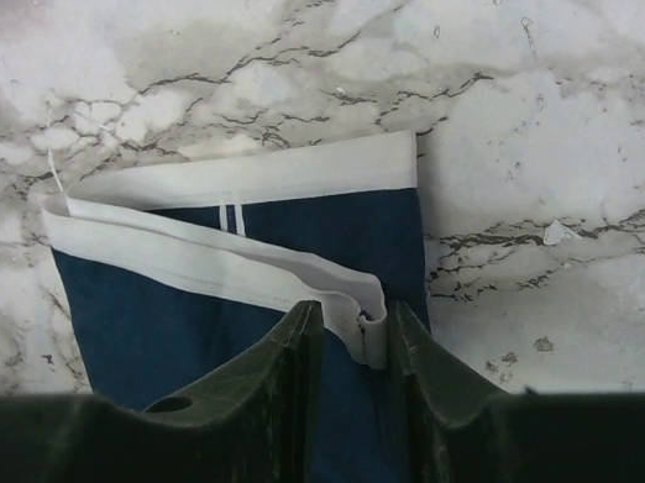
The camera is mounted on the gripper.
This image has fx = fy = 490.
> Is the white waistband seen at (96, 221) less than 70 millimeters away from the gripper tips or not? (Y/N)
N.
> L/R offset to the navy cloth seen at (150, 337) from the tips?
Left 80 millimeters.
> What distance separates the navy cloth from the camera?
Around 183 millimeters.
